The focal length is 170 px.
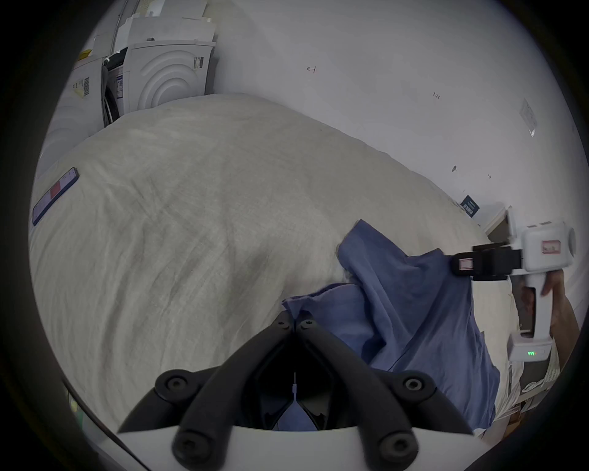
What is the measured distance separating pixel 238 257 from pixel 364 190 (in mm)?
317

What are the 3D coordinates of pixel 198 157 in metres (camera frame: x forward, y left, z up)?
(0.271, 0.179, 0.147)

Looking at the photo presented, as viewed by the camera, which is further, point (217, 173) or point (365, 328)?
point (217, 173)

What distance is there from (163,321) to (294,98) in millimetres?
1074

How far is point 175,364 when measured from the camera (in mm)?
102

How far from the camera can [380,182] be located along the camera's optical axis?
0.448 meters

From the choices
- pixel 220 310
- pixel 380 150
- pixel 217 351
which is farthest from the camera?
pixel 380 150

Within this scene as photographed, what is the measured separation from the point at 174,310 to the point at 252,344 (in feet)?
0.378

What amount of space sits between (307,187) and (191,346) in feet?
0.942

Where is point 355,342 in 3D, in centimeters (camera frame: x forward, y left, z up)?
(16.3, -6.7, -11.8)

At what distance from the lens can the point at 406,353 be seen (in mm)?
166

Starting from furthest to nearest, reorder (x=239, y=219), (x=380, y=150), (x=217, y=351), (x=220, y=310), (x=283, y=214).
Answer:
(x=380, y=150), (x=283, y=214), (x=239, y=219), (x=220, y=310), (x=217, y=351)

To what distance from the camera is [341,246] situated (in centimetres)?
23.7

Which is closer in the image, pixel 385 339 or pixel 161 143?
pixel 385 339

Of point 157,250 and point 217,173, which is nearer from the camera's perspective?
point 157,250

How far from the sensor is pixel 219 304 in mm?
151

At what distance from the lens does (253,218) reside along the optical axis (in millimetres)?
225

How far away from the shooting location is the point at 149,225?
169 mm

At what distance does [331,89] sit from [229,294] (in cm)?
101.0

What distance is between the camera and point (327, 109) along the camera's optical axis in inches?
30.29

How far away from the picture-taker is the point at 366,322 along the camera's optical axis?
0.179 meters

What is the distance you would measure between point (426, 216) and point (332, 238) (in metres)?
0.393

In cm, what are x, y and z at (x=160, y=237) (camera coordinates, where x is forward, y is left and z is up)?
(16.7, 16.0, -0.1)
